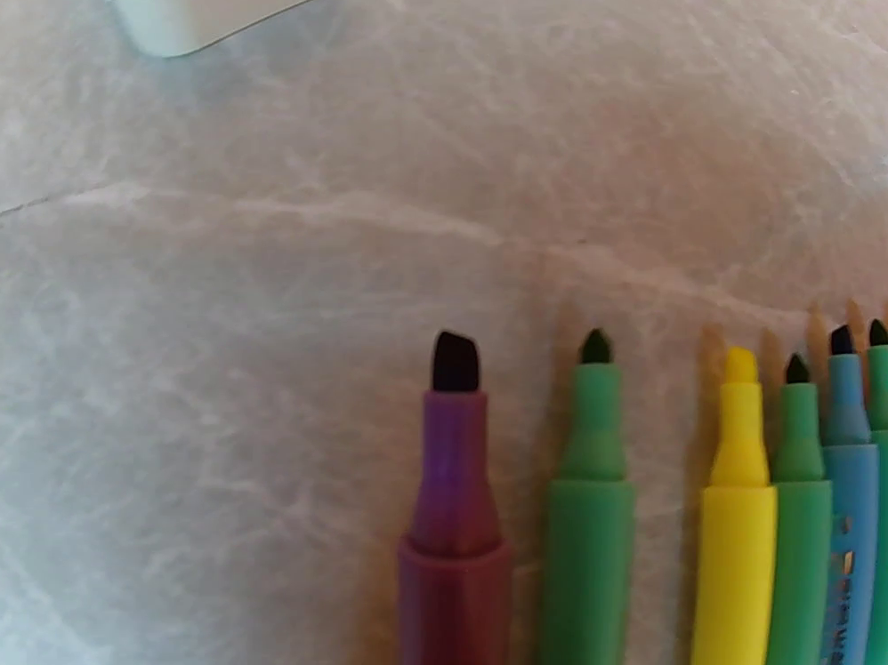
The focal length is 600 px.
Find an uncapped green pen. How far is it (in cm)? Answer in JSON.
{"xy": [590, 550], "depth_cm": 9.2}
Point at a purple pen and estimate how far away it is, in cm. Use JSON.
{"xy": [449, 535], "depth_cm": 6.8}
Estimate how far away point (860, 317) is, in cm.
11.7
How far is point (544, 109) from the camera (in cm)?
11.2
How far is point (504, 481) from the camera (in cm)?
10.3
